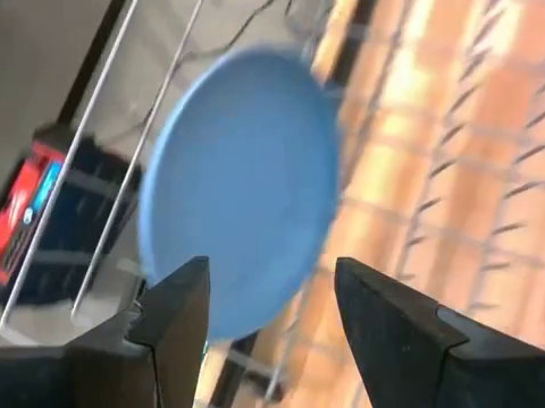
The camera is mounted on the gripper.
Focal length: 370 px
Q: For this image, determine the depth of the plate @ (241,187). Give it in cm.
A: Depth: 23.1 cm.
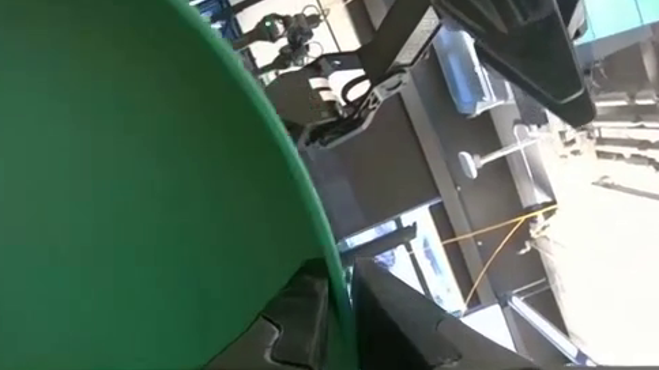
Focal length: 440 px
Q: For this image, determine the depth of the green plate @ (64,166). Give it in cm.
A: Depth: 13.0 cm.
